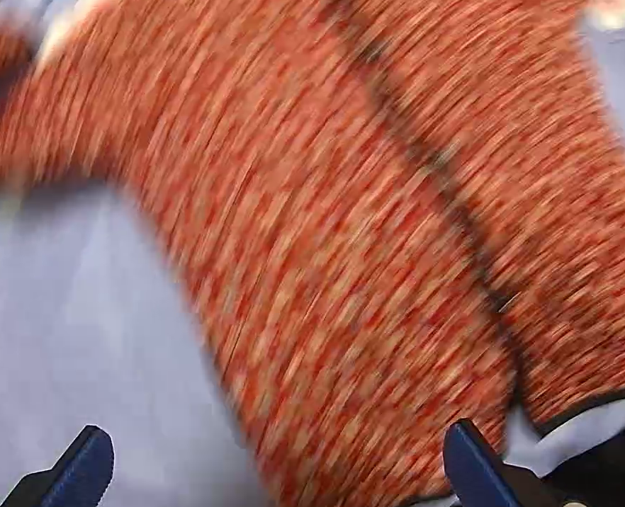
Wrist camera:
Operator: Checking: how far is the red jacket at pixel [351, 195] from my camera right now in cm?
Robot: Estimated at 32.7 cm.
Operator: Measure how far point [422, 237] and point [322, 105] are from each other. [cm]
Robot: About 13.0 cm.
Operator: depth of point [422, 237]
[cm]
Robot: Maybe 32.5 cm.
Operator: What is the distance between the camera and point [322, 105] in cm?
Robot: Estimated at 33.5 cm.
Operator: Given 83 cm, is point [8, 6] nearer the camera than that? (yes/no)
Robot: Yes.
